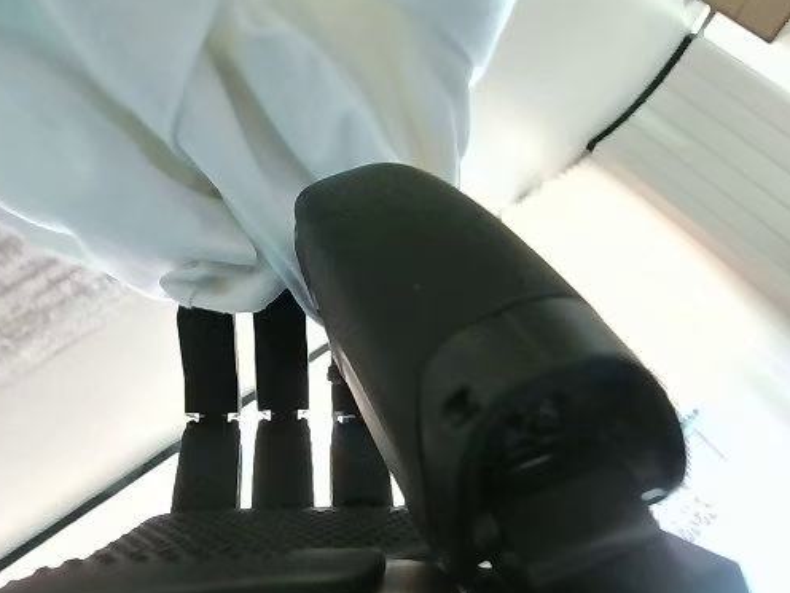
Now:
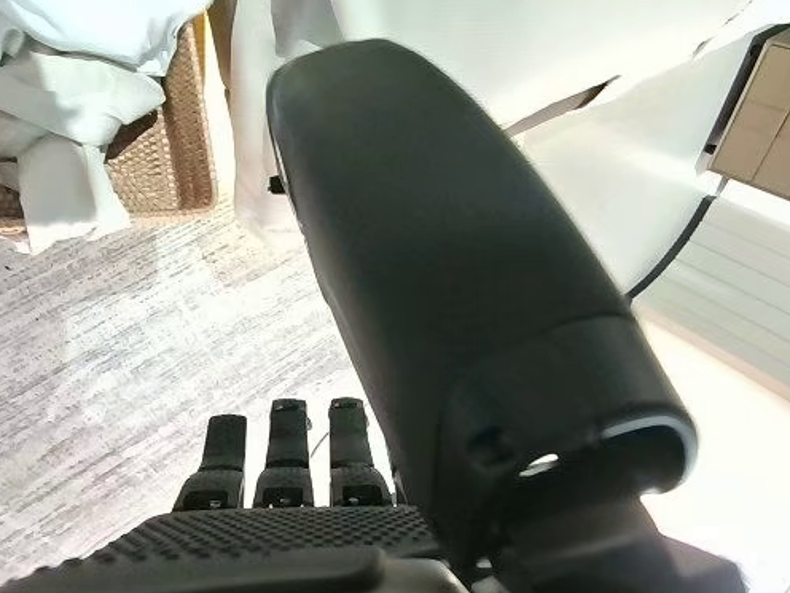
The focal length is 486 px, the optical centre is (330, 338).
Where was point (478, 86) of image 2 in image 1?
out of view
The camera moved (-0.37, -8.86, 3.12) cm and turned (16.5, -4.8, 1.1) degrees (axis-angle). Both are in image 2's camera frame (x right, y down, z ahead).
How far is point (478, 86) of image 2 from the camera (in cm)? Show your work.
Match in image 1: out of view, so can't triangulate
Depth: about 56.6 cm
